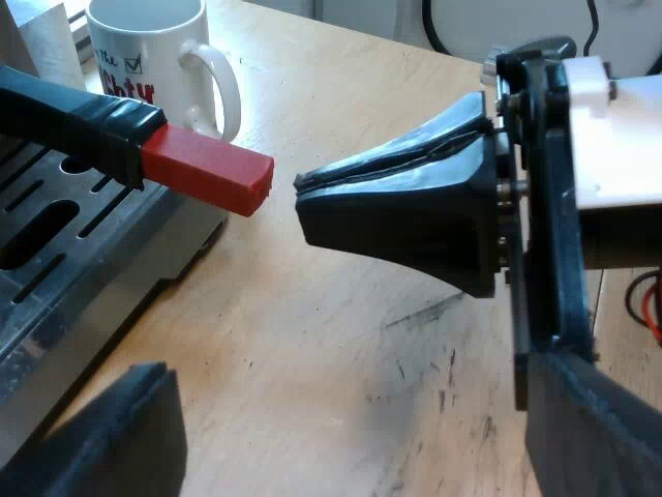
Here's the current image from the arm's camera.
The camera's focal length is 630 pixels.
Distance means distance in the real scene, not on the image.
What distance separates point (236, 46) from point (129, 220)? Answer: 30.8 centimetres
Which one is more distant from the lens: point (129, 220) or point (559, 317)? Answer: point (129, 220)
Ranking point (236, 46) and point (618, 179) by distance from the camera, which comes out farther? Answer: point (236, 46)
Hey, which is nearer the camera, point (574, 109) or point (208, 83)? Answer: point (574, 109)
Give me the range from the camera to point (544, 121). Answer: 17.6 centimetres
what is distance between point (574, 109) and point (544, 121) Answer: 0.8 centimetres
